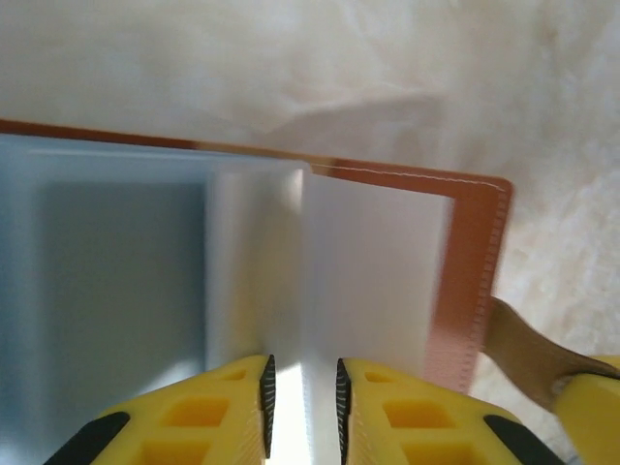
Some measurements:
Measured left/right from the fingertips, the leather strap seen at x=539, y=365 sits 0.07 m to the right.
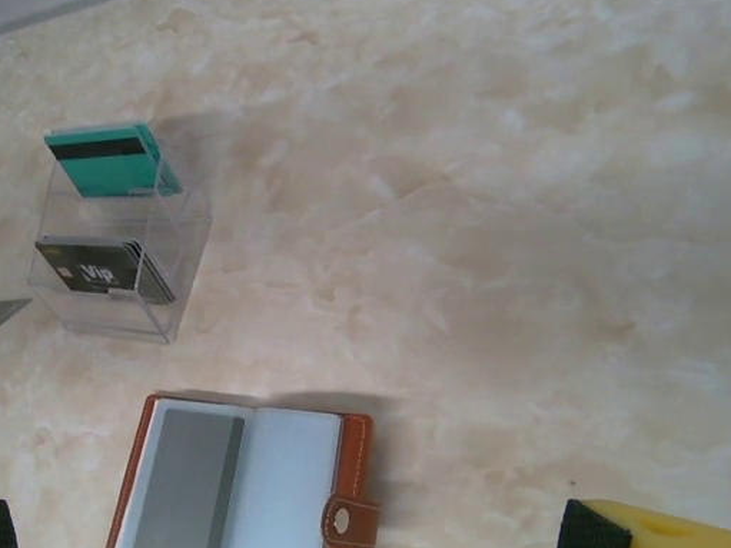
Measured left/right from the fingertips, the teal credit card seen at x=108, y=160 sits 0.12 m to the left.
